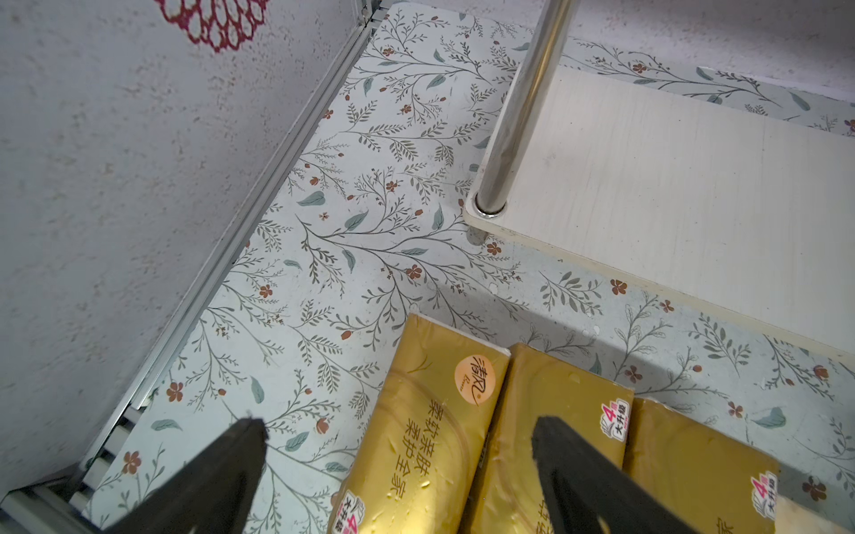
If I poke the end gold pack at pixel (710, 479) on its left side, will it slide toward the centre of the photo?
no
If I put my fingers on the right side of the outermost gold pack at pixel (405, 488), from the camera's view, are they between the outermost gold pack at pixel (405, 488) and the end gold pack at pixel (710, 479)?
yes
